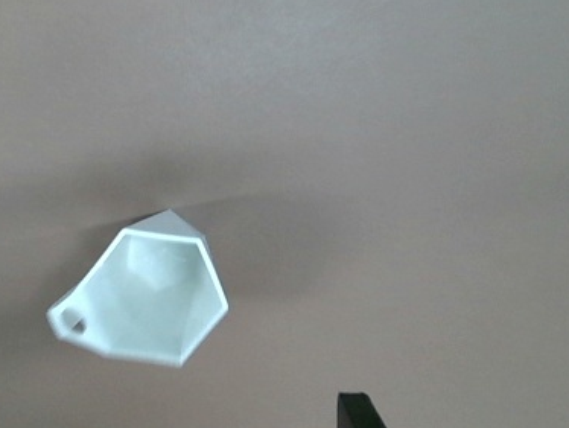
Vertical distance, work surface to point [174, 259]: 16mm
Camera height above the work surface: 412mm
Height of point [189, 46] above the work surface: 0mm
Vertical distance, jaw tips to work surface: 262mm
